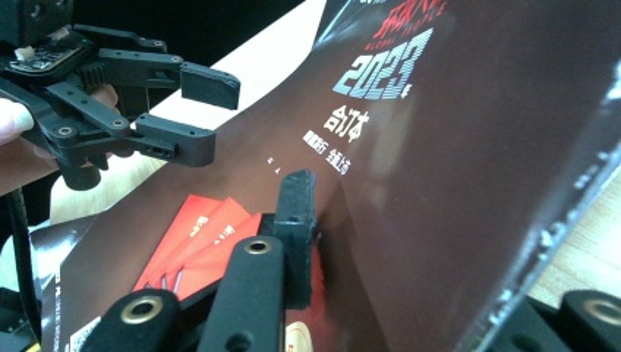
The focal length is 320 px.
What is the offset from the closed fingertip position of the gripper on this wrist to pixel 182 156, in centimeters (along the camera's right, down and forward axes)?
(-7.8, -1.7, 6.1)

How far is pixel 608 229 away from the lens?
135mm

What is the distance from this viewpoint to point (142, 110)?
8.87 inches

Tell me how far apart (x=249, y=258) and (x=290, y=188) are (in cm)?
3.3

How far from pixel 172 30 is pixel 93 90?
3.631ft

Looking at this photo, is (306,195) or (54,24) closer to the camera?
(306,195)

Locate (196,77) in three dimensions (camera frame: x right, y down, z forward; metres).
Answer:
(-0.075, -0.065, 0.210)

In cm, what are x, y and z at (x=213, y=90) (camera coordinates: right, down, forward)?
(-6.6, -5.9, 21.7)

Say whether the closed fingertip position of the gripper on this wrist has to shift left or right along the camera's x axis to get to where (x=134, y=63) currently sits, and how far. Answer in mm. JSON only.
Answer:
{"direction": "left", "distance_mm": 120}

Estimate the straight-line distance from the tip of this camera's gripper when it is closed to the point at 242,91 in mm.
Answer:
241

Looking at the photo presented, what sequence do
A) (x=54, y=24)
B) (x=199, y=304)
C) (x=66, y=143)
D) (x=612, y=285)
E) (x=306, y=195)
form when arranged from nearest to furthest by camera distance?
(x=199, y=304) → (x=306, y=195) → (x=612, y=285) → (x=66, y=143) → (x=54, y=24)

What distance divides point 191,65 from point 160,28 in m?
1.10

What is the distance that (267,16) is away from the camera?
52.45 inches

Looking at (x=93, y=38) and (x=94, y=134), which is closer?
(x=94, y=134)

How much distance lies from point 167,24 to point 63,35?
3.579 feet

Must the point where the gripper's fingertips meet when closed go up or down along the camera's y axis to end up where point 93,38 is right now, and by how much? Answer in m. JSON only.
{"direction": "up", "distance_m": 0.095}

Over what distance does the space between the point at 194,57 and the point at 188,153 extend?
47.71 inches

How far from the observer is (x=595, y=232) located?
0.14 meters

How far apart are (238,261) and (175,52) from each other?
130.6 centimetres

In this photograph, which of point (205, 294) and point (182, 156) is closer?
point (205, 294)

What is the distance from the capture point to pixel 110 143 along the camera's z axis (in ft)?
0.52

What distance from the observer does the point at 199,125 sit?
0.32m

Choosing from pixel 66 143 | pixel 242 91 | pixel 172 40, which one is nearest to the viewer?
pixel 66 143

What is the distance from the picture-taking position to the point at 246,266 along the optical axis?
0.06 meters

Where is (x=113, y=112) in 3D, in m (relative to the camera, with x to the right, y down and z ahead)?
(-0.102, -0.033, 0.165)

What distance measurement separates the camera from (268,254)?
2.63 inches

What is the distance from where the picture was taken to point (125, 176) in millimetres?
304
